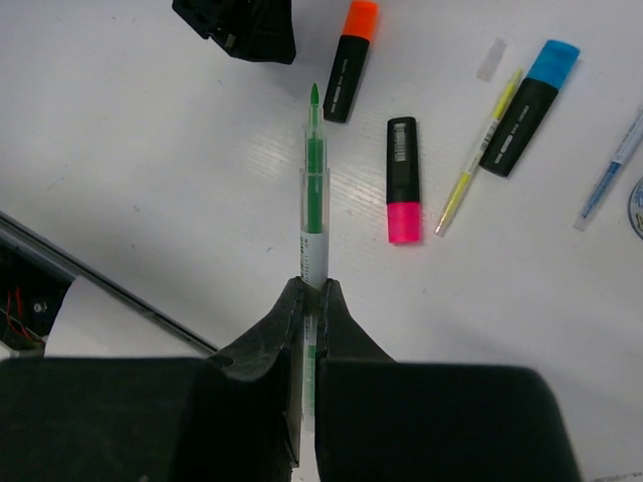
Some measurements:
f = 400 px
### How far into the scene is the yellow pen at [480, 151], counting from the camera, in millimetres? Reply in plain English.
Estimated at 313 millimeters.

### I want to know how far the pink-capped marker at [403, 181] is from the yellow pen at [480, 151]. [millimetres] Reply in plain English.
65 millimeters or so.

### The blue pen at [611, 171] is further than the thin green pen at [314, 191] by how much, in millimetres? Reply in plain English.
My estimate is 161 millimeters.

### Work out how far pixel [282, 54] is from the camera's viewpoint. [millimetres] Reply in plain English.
Its depth is about 338 millimeters.

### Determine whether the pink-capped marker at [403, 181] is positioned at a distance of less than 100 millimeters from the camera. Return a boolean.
False

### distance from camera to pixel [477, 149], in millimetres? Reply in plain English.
Estimated at 314 millimeters.

